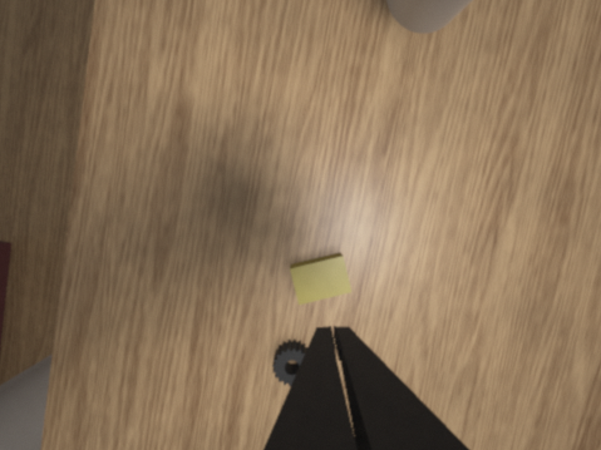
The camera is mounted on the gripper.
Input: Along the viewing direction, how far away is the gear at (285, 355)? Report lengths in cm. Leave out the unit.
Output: 20.8
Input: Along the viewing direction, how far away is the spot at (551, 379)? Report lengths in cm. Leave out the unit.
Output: 22.4
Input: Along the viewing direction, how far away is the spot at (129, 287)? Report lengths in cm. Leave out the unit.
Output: 22.0
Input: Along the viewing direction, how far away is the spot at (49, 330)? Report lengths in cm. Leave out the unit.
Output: 120.8
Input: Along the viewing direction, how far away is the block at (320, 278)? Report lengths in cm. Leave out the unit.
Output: 20.2
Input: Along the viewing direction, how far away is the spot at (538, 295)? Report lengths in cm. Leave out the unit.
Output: 21.7
